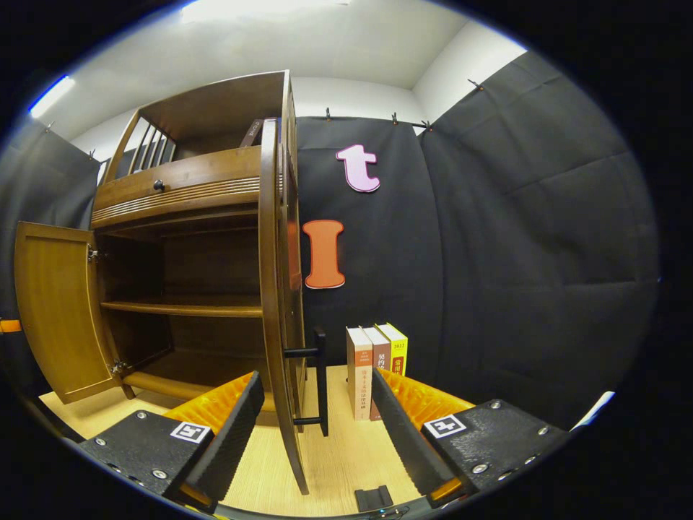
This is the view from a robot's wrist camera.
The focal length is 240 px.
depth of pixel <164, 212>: 28.0 centimeters
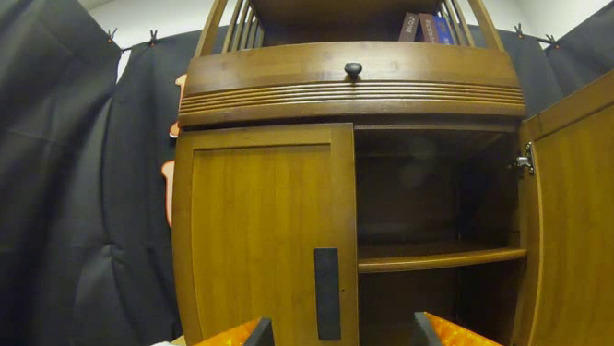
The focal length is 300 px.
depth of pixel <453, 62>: 42.3 centimeters
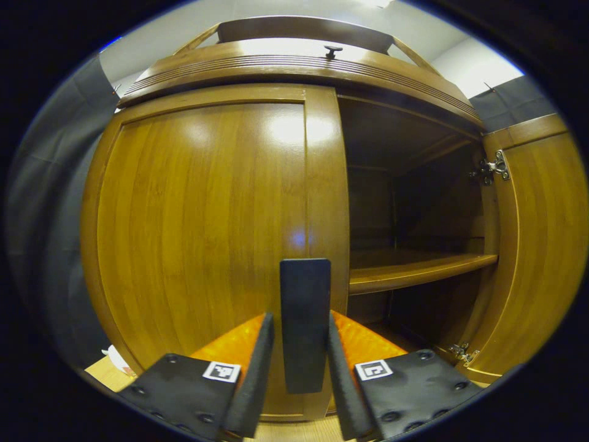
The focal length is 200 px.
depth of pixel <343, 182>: 15.5 centimeters
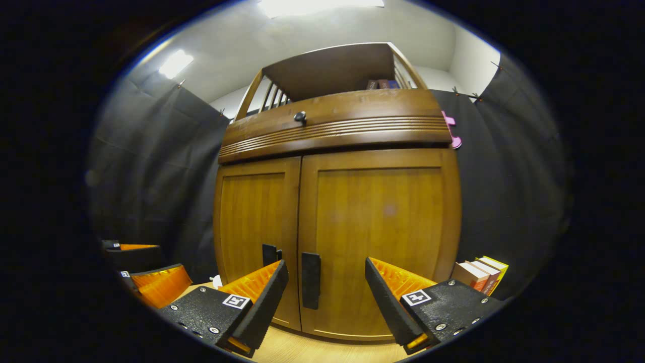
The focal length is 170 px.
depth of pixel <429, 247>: 19.9 centimeters
